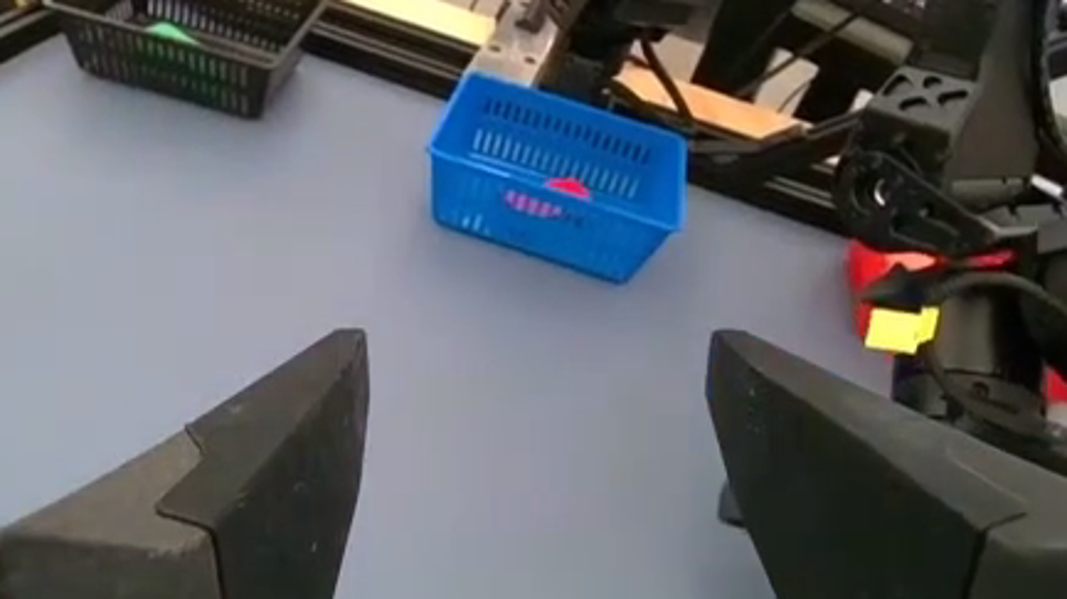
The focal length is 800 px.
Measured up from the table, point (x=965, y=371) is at 116 mm.
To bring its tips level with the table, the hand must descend 221 mm.
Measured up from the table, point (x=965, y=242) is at 142 mm.
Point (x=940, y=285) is 127 mm above the table.
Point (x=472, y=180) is 45 mm above the table.
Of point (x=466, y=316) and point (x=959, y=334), point (x=959, y=334) is higher.
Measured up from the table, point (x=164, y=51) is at 40 mm.
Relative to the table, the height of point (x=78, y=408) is 0 mm.
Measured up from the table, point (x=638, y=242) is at 39 mm.
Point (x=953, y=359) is 116 mm above the table.
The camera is 300 mm above the table.
